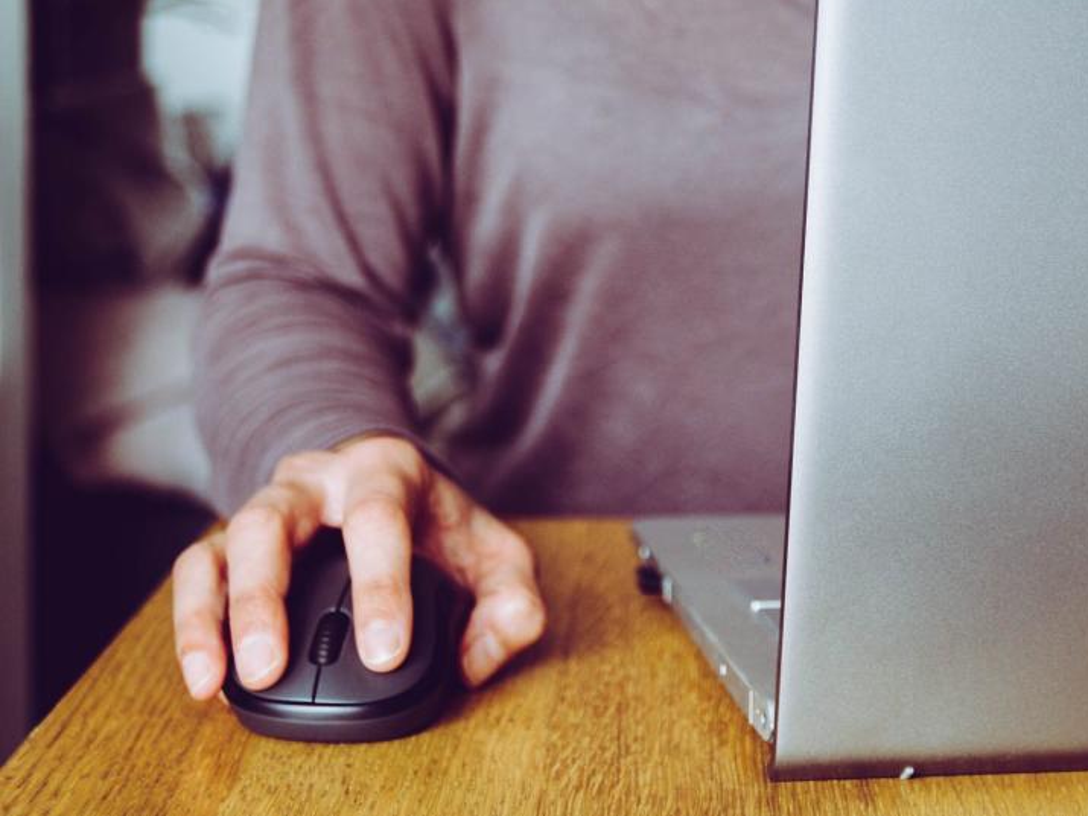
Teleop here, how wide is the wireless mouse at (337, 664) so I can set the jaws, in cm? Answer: 6.5 centimetres
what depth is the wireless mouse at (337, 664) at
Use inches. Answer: 18.3 inches
